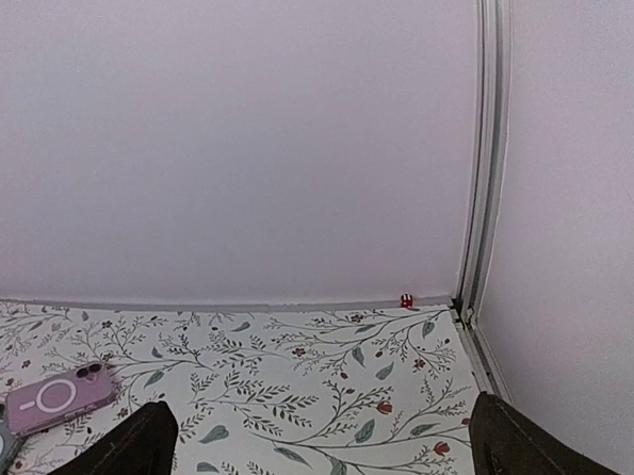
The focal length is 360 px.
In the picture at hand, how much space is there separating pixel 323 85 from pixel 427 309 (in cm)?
31.6

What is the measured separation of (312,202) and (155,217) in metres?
0.219

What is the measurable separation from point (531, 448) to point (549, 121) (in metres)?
0.317

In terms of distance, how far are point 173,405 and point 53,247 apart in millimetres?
357

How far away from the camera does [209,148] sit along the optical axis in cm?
42.4

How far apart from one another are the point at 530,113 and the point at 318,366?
0.359 m

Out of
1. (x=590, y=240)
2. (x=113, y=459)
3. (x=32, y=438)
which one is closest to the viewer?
(x=113, y=459)

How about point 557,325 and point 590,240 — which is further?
point 557,325

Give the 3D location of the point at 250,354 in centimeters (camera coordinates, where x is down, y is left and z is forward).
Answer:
(14.2, 8.0, 42.2)

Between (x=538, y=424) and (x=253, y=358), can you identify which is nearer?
(x=538, y=424)

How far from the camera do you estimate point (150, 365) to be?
40.3cm

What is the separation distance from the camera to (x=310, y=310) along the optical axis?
491mm

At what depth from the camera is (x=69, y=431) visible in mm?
302

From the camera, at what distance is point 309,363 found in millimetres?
404

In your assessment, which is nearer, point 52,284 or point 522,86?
point 522,86

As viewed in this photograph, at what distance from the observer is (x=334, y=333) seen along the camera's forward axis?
0.446 meters

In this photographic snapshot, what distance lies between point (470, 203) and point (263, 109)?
0.285 meters

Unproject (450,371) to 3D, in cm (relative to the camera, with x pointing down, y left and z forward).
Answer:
(15.0, -14.9, 37.1)

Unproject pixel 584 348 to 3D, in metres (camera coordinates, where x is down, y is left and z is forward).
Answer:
(0.089, -0.215, 0.228)

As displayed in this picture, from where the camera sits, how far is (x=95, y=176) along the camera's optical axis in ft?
1.447

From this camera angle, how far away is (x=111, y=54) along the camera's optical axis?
36.6cm

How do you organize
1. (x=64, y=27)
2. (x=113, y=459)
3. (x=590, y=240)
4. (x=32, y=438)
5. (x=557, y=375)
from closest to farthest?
1. (x=113, y=459)
2. (x=590, y=240)
3. (x=557, y=375)
4. (x=32, y=438)
5. (x=64, y=27)

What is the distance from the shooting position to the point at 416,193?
17.52 inches
